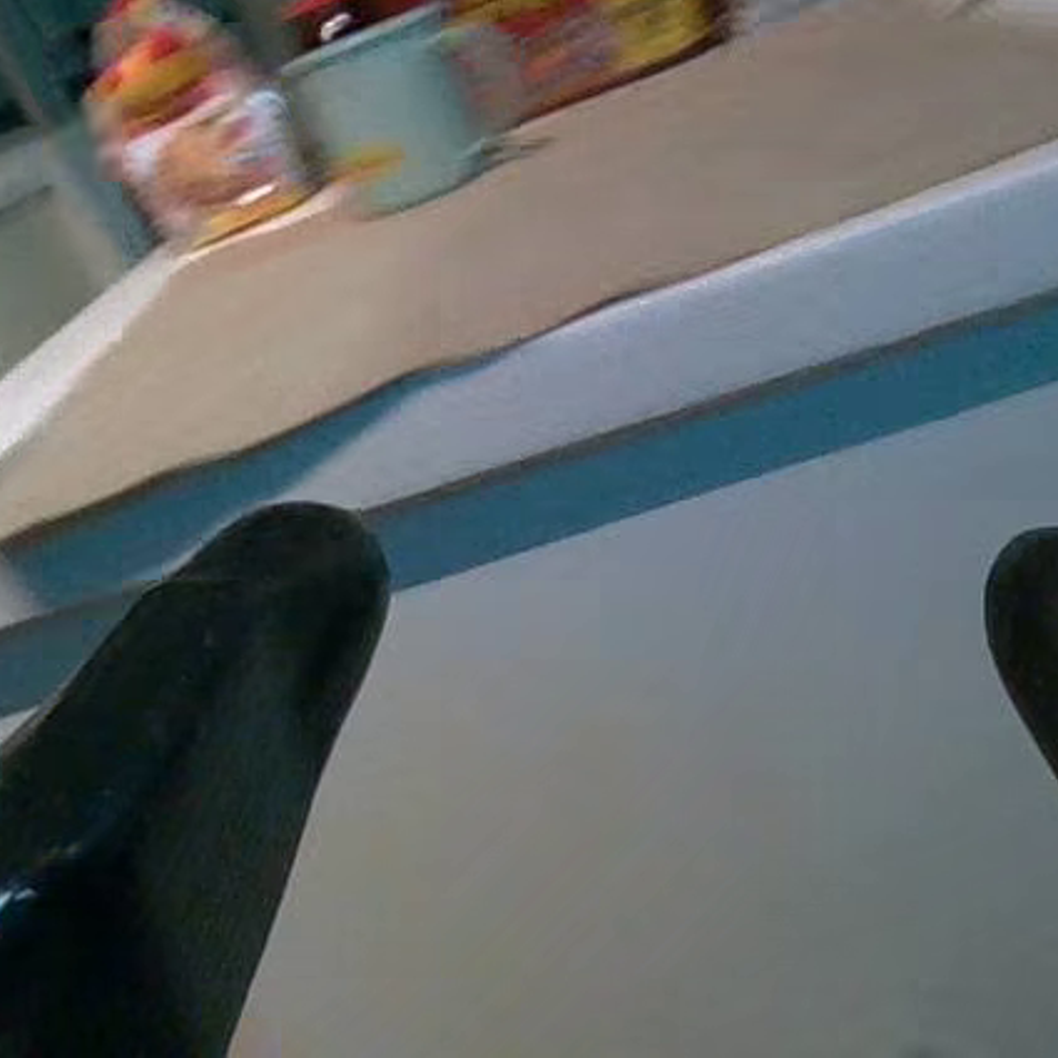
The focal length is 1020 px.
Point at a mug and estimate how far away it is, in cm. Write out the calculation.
Position in the image: (409, 100)
Endpoints: (382, 24), (455, 185)
Apparent size = √((455 − 382)² + (185 − 24)²) = 177 px
Physical size ≈ 8.0 cm
Distance = focal length × physical size / apparent size = 1020 × 8.0 / 177 = 46.1 cm
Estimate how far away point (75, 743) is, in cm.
6.3
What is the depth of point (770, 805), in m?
0.38
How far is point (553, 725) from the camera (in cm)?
35.9
